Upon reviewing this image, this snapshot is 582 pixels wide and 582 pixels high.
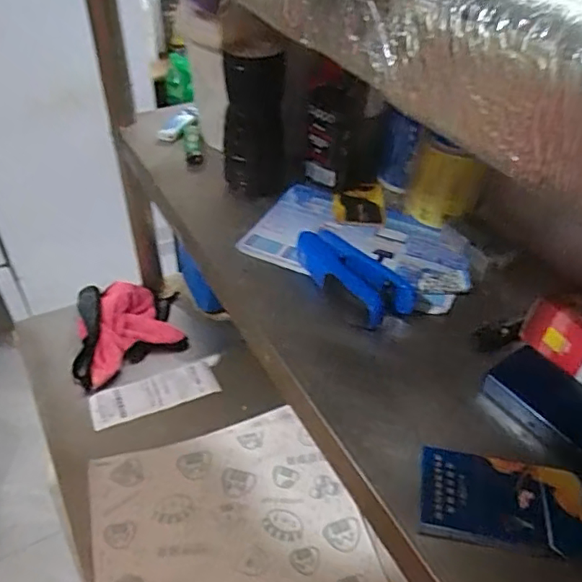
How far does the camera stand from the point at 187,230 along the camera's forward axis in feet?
1.85

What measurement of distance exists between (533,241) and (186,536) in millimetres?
456

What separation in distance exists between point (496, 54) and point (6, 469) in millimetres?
1542

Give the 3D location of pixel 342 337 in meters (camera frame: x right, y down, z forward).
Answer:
(0.042, 0.038, 0.462)

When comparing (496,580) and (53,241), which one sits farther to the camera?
(53,241)

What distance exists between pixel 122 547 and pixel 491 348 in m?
0.41

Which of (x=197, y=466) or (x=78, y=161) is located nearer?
(x=197, y=466)

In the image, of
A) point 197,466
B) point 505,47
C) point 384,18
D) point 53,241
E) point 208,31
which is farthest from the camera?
point 53,241

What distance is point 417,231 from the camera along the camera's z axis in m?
0.57

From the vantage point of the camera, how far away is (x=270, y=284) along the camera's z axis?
50.8 cm

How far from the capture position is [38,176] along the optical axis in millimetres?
1304

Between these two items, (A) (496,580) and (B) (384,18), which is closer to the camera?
(B) (384,18)

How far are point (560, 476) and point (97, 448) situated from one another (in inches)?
20.80

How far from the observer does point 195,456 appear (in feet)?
2.11

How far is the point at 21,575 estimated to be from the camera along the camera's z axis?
124.3 centimetres

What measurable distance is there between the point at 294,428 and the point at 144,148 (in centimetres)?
38.0

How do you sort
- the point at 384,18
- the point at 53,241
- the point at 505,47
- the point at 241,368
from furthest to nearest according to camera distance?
1. the point at 53,241
2. the point at 241,368
3. the point at 384,18
4. the point at 505,47

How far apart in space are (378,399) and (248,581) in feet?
0.89

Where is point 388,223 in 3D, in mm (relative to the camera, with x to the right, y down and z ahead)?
(100, -69, 586)

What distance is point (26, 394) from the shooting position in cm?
159.8

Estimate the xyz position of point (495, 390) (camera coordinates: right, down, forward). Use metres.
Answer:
(0.150, 0.073, 0.415)

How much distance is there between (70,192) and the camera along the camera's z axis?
131.1 centimetres

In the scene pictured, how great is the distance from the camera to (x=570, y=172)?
0.16 meters
